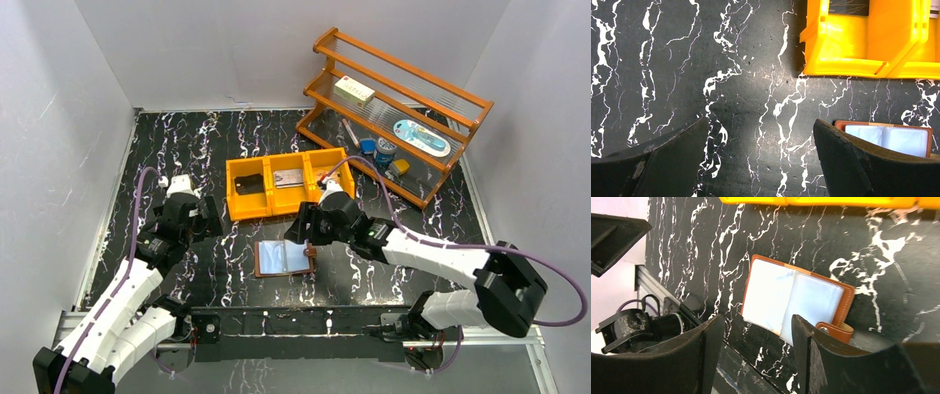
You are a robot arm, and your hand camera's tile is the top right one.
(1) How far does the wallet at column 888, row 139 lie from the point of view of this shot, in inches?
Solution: Depth: 10.6 inches.
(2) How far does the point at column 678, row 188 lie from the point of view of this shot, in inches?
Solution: Depth: 3.8 inches.
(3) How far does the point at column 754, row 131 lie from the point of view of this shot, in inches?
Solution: Depth: 10.6 inches.
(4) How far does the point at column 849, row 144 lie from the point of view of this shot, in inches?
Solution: Depth: 3.5 inches.
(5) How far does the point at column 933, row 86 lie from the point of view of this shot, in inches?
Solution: Depth: 11.6 inches.
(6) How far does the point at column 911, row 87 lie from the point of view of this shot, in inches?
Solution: Depth: 11.5 inches.
